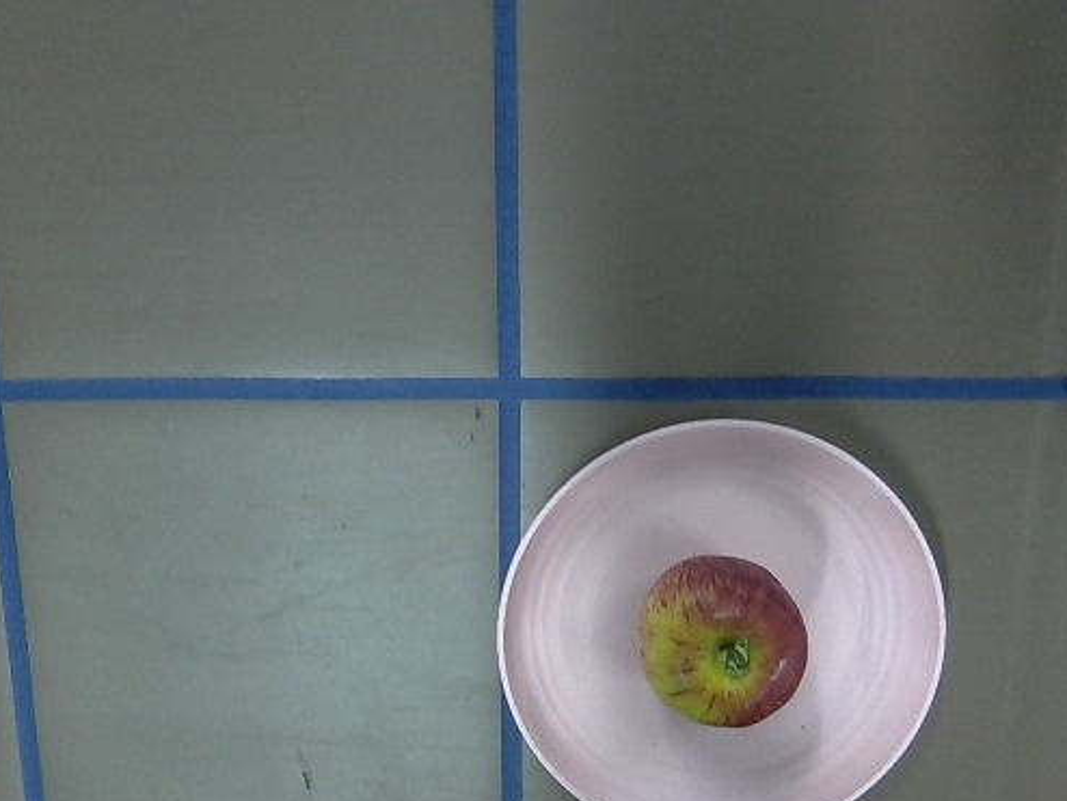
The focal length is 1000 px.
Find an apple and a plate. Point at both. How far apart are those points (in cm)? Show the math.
Apple: pixel (722, 631), depth ≈ 40.1 cm
Plate: pixel (761, 491), depth ≈ 45.5 cm
Gap across the image ≈ 6.4 cm
Depth gap = 45.5 - 40.1 = 5.4 cm
Straight-line distance = √(gap across the image² + depth gap²) = √(6.4² + 5.4²) = 8.4 cm
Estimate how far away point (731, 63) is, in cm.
42.3
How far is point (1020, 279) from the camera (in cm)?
43.7
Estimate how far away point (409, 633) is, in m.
0.481
